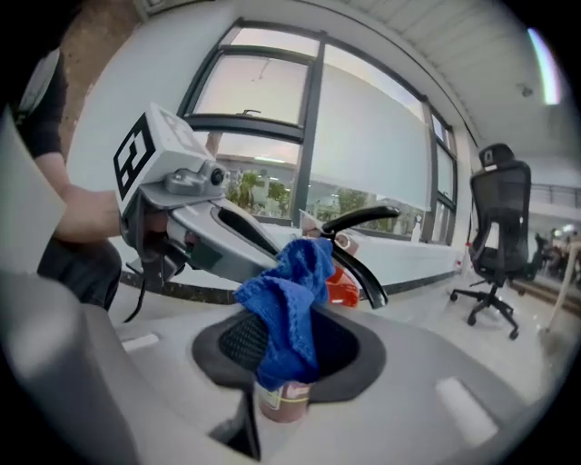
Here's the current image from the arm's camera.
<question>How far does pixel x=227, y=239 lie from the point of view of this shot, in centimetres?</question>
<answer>10 cm or so.</answer>
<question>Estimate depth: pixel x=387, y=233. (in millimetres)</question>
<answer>Estimated at 1125 mm.</answer>
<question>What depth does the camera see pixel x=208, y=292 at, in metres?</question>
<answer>Looks like 0.57 m.</answer>
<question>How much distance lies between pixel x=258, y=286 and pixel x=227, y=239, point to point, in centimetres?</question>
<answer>Straight line: 4 cm.</answer>
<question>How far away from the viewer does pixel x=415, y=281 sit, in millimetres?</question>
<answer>Its depth is about 903 mm.</answer>
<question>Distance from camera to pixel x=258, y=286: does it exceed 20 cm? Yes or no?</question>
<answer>No</answer>
